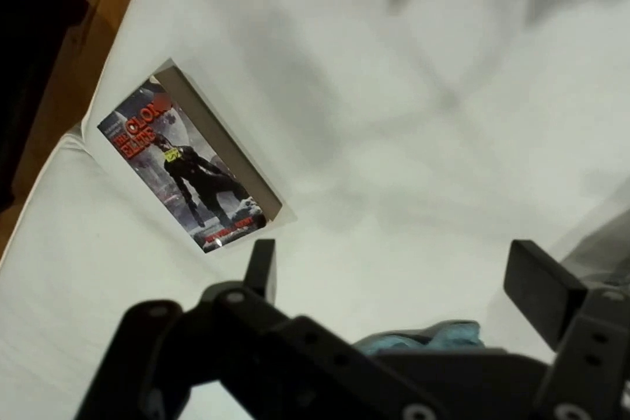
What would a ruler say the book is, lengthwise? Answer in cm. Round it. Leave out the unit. 17
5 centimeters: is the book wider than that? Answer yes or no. yes
